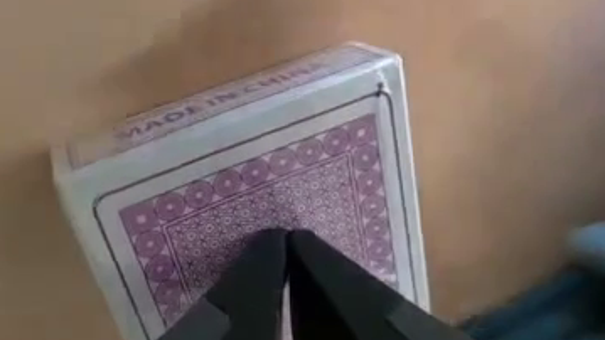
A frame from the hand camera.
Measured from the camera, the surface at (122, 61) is 90 mm away.
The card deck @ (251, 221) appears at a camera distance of 98 mm.
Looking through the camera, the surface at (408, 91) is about 117 mm away.
